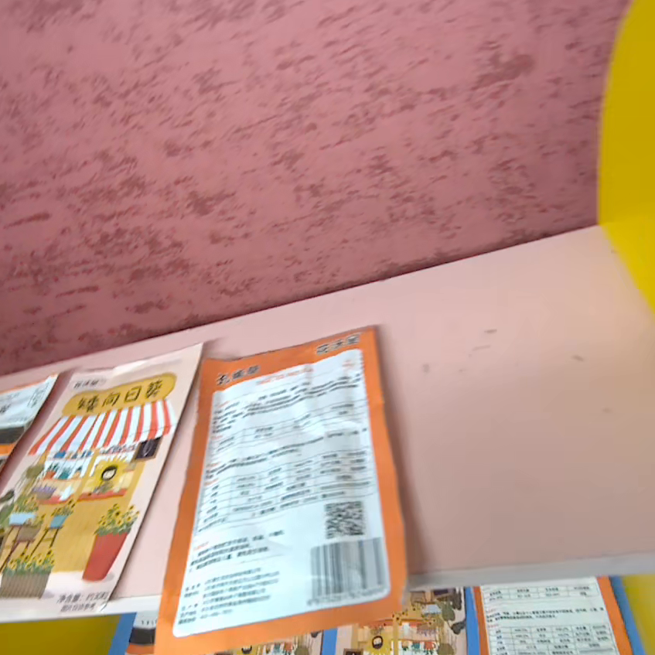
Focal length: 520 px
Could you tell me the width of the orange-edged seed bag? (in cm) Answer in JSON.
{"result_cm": 10.8}
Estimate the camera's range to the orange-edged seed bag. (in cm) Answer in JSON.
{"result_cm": 24.4}
